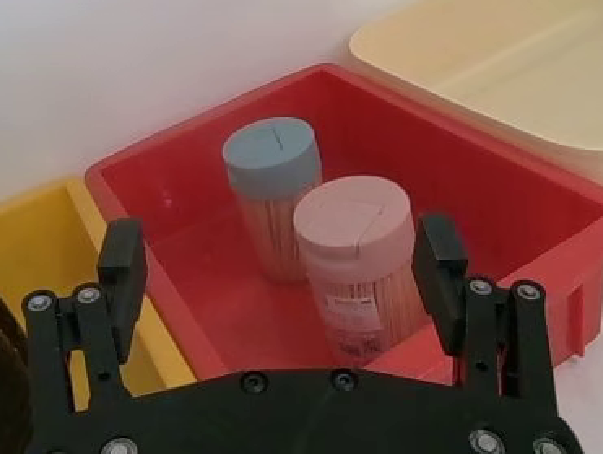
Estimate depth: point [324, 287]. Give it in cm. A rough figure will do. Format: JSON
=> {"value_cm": 27}
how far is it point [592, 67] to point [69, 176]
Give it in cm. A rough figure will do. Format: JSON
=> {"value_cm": 38}
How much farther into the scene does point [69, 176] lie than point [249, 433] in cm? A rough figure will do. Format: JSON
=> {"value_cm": 29}
